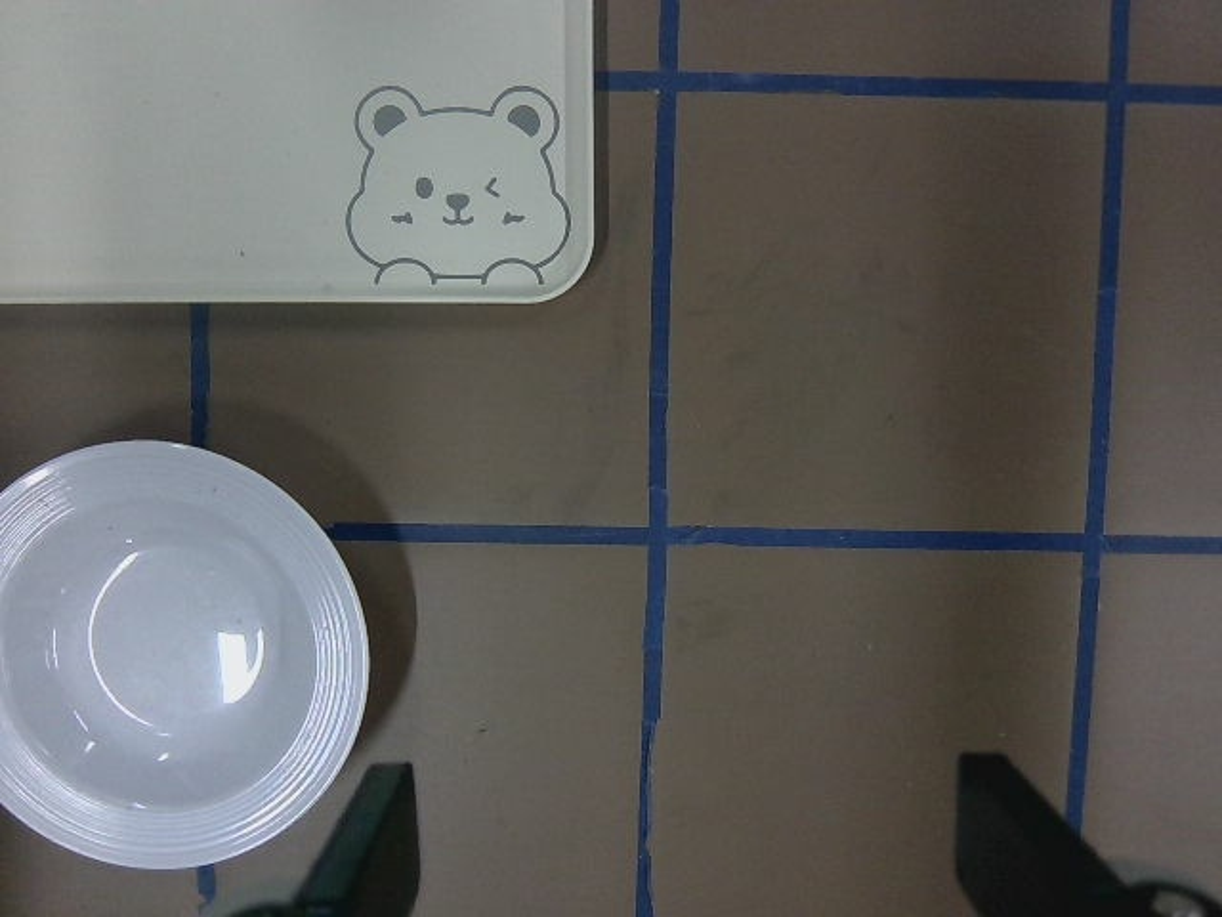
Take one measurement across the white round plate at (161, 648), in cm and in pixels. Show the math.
Physical span ≈ 22.3 cm
Opposite edges: (185, 446), (185, 868)
Span in pixels = 868 - 446 = 422 px
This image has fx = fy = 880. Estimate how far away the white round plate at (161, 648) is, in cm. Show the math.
Depth = focal length · physical span / span in pixels = 880 · 22.3 / 422 = 46.5 cm
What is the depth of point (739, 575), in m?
0.480
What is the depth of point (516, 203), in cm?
46.0
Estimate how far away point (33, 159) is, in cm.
45.5
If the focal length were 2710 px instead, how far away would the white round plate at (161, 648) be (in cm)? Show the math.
Depth = focal length · physical span / span in pixels = 2710 · 22.3 / 422 = 143.2 cm
